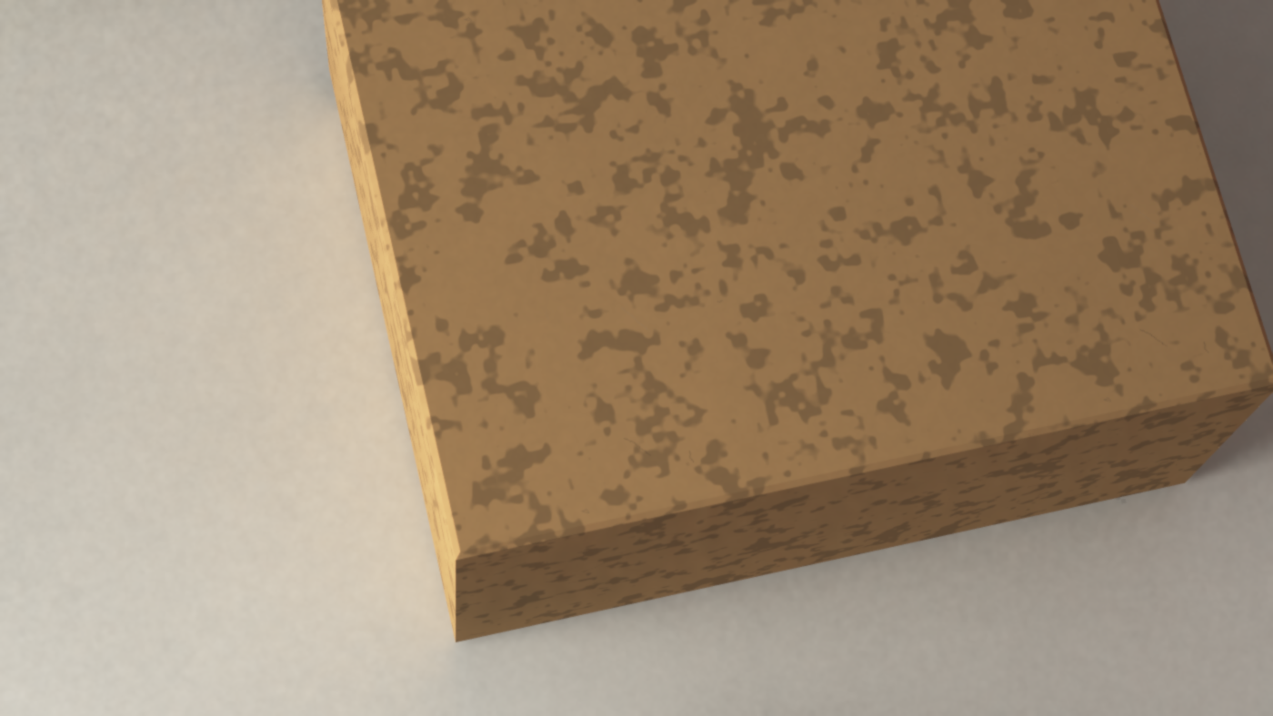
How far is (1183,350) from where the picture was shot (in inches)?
14.66

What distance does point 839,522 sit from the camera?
39.1 centimetres

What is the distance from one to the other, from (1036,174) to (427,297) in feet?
0.286

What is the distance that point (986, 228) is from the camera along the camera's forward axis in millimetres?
376

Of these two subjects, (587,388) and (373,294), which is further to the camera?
(373,294)

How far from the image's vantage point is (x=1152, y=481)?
1.361 feet

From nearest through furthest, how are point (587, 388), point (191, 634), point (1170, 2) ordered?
point (587, 388) < point (191, 634) < point (1170, 2)

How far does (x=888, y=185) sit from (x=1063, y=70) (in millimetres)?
31

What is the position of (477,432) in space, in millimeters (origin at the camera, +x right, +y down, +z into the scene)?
(-21, 10, 362)

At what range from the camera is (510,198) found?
0.373 metres

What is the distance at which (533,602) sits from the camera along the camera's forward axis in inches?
15.49

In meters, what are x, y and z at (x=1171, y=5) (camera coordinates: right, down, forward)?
(0.089, -0.058, 0.449)

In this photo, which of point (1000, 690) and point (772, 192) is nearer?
point (772, 192)

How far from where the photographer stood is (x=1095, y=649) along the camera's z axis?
414mm

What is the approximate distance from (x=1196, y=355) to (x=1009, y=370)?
0.086ft

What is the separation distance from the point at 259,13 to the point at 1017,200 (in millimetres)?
134

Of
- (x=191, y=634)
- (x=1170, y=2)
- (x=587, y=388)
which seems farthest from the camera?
(x=1170, y=2)

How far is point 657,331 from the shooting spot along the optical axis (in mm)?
368

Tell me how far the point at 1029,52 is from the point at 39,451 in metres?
0.161

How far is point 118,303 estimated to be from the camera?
0.421 metres

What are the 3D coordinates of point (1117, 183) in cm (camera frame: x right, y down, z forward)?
(6.8, -2.5, 38.0)

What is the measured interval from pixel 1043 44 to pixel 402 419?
0.114 metres
